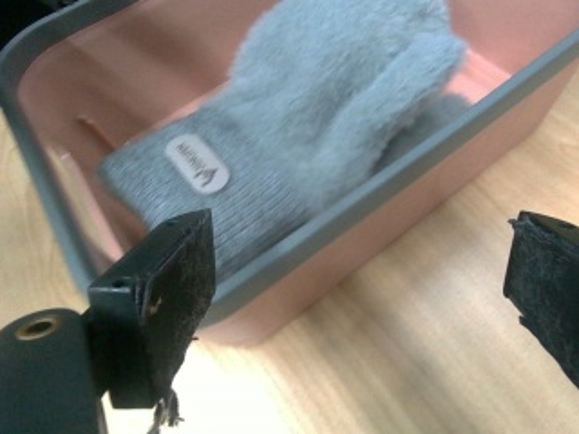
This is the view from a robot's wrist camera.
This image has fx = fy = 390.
Q1. The spot at (2, 268) and the spot at (283, 384): which one is nearer to the camera?
A1. In the depth comparison of the spot at (2, 268) and the spot at (283, 384), the closer one is the spot at (283, 384).

Q2. the depth at the spot at (160, 293) (m)?
A2. The scene depth at the spot at (160, 293) is 0.070 m.

Q3. For this image, determine the depth of the spot at (321, 371). (Unit: m)
A3. The estimated depth of the spot at (321, 371) from the camera is 0.189 m.

Q4. Find the depth of the spot at (317, 221). (Unit: m)
A4. Looking through the camera, the spot at (317, 221) is about 0.127 m away.

Q5. camera to the spot at (199, 73) distance pls
(Unit: m)
A5. The camera is separated from the spot at (199, 73) by 0.282 m.

Q6. For this image, determine the depth of the spot at (346, 333). (Unit: m)
A6. Measured from the camera, the spot at (346, 333) is 0.195 m away.

Q7. Measure the spot at (321, 371) to the spot at (346, 333), straight line. (Unit: m)
A7. In the real scene, the spot at (321, 371) and the spot at (346, 333) are separated by 0.022 m, point to point.

